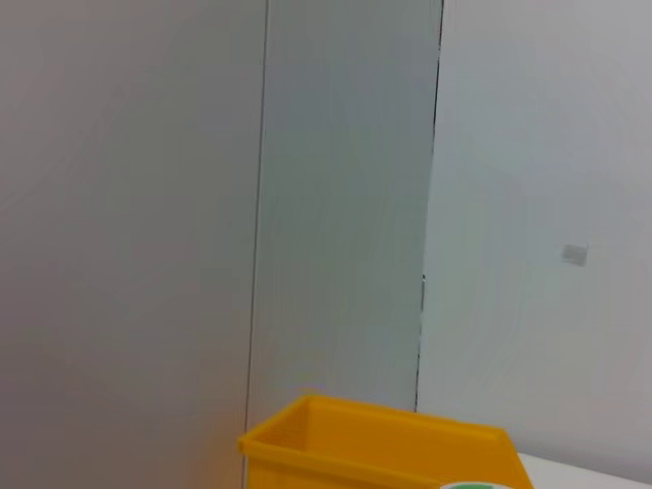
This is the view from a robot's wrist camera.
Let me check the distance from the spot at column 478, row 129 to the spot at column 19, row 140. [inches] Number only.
25.7
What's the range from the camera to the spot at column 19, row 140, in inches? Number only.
14.1
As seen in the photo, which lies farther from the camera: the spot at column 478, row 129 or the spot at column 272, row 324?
spot at column 478, row 129
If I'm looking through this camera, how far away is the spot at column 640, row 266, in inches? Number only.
30.7
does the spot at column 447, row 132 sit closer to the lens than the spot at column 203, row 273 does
no
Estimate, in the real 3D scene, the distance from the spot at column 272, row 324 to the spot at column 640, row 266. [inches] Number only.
19.1
